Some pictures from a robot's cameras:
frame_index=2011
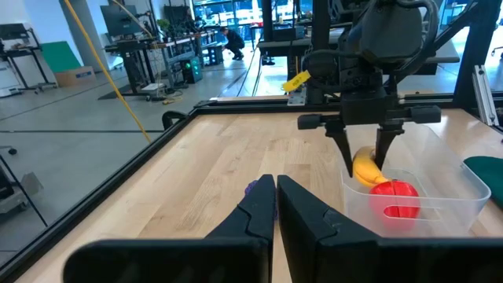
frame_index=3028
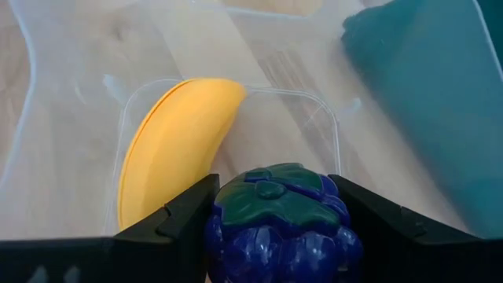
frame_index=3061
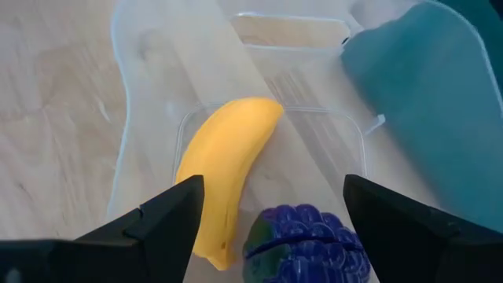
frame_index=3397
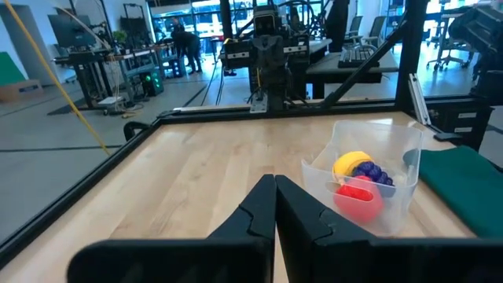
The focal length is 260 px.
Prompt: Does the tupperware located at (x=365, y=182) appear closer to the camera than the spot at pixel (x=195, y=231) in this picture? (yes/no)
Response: Yes.

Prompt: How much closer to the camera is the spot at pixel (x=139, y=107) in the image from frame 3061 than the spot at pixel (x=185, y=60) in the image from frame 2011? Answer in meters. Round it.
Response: 4.6 m.

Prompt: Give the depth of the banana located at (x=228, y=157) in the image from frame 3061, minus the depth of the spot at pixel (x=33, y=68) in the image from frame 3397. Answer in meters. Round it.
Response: -5.5 m.

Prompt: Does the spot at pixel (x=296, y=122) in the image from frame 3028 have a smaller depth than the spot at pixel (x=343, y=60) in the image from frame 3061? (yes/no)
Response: Yes.

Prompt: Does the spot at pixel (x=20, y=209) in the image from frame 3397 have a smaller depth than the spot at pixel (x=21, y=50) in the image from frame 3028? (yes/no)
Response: No.

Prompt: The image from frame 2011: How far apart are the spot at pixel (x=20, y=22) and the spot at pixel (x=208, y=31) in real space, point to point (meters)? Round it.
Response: Roughly 3.7 m.

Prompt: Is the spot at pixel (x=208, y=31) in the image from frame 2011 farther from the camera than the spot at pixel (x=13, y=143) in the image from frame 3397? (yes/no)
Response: Yes.

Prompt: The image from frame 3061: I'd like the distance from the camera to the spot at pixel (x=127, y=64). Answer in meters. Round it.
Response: Roughly 0.2 m.

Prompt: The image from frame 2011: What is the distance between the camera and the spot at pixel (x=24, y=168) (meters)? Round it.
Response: Roughly 2.5 m.

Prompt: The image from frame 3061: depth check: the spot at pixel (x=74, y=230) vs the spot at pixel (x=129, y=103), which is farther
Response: The spot at pixel (x=129, y=103).

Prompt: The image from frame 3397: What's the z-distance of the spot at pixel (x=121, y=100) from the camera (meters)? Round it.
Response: Roughly 4.3 m.

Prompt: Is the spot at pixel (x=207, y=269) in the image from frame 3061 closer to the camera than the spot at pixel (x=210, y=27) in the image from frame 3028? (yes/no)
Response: Yes.

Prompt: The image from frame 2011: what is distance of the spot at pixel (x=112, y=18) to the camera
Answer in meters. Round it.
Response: Roughly 3.6 m.

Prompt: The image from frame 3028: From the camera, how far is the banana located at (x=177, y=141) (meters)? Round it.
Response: Roughly 0.1 m.

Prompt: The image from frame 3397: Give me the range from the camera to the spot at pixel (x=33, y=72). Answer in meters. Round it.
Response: Roughly 5.6 m.

